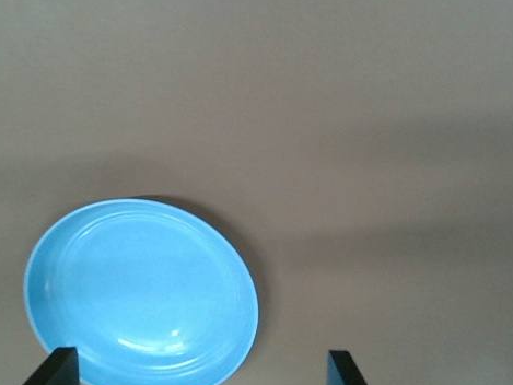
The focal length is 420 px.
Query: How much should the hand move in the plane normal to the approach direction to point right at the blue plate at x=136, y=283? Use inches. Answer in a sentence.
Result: To center the blue plate at x=136, y=283 on the tool axis, the gripper moves 2.9 in left and 1.3 in down.
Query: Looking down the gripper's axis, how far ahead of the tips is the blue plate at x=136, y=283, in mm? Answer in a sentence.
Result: Only counting the approach direction, the blue plate at x=136, y=283 is forward of the fingertip plane by 207 mm.
